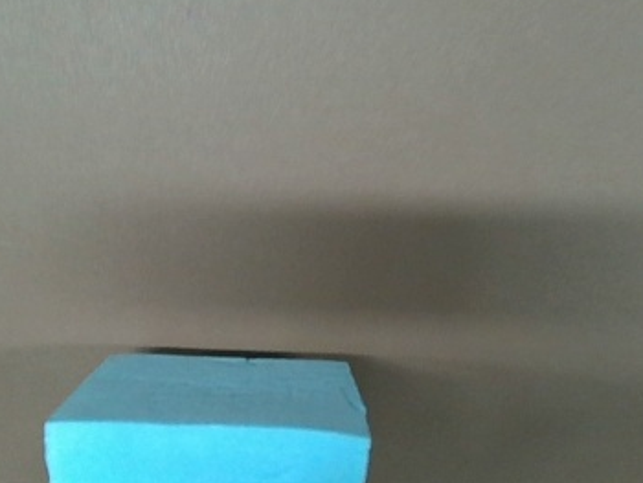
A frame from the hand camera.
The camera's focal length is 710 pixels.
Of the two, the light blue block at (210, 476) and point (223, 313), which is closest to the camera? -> It's the light blue block at (210, 476).
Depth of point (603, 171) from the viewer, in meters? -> It's roughly 0.204 m from the lens.
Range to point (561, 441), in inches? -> Roughly 8.6 in from the viewpoint.
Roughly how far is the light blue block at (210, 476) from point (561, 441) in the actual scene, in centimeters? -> Looks like 13.3 cm.
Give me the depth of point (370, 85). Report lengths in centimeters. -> Point (370, 85) sits about 20.0 cm away.
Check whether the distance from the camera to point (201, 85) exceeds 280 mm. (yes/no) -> no
